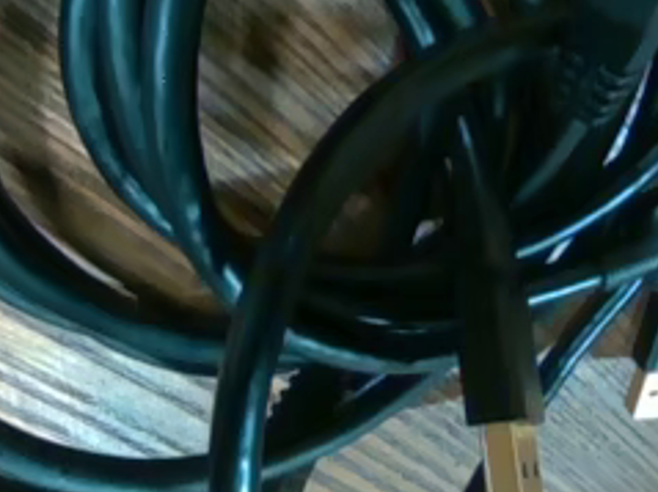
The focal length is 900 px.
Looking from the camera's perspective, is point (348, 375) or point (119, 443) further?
point (119, 443)

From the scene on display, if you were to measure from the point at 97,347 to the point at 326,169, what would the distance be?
7.3cm

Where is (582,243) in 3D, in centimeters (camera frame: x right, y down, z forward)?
(3.7, 0.0, 12.7)

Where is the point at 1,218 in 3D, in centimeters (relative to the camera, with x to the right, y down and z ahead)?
(-4.1, -0.3, 11.4)

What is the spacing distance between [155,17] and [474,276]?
51mm

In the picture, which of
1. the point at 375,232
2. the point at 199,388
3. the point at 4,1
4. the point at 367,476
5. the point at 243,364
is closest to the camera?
the point at 243,364

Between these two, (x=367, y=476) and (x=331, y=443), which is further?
(x=367, y=476)

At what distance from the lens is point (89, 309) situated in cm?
12.3

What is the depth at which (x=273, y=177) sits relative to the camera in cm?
14.1

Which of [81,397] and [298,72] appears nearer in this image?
[298,72]

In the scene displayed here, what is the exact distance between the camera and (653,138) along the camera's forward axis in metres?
0.12

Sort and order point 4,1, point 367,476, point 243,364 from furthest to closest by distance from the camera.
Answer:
point 367,476, point 4,1, point 243,364

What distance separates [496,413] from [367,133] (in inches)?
1.47

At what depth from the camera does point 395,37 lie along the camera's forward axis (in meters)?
0.13

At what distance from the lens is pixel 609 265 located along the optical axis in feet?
0.41

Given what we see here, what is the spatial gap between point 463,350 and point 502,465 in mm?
15

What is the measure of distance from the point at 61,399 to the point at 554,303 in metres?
0.09

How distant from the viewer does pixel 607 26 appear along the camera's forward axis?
0.09 m

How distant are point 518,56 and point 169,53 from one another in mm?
42

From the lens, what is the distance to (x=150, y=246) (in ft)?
0.47

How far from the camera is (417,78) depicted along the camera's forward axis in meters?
0.10

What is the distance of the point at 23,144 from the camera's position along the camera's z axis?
0.13 meters

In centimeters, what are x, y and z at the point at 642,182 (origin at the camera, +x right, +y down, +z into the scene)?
(4.3, -0.9, 12.0)
